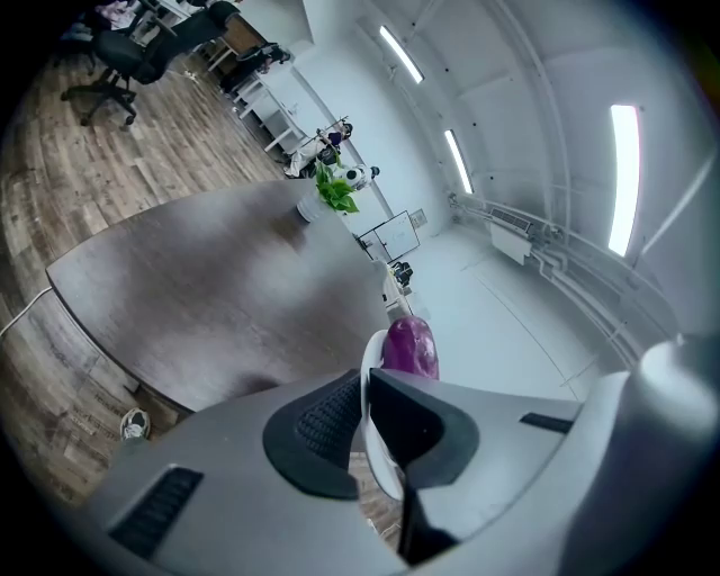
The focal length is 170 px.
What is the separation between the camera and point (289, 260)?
1.144 ft

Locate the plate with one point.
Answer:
(369,422)

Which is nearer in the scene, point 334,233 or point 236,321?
point 236,321

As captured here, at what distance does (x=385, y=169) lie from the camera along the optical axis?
364.1 centimetres

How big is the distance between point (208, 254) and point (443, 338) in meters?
2.892

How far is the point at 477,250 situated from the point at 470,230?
0.922m

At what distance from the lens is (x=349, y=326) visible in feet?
1.460

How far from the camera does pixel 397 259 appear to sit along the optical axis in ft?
15.207

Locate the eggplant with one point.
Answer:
[410, 345]

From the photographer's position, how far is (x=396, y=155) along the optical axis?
11.364 ft

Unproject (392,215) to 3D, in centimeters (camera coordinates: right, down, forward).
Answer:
(79.7, -192.1, 431.7)

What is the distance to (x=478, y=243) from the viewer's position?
350.3 cm

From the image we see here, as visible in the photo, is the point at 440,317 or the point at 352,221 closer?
the point at 440,317

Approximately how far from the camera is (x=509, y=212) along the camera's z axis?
2.264 metres

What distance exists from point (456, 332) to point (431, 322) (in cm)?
47.0

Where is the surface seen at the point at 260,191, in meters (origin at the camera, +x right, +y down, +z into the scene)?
(-0.257, -0.241, 0.360)

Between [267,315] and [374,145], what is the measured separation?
4579mm

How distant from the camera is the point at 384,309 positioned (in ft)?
3.030
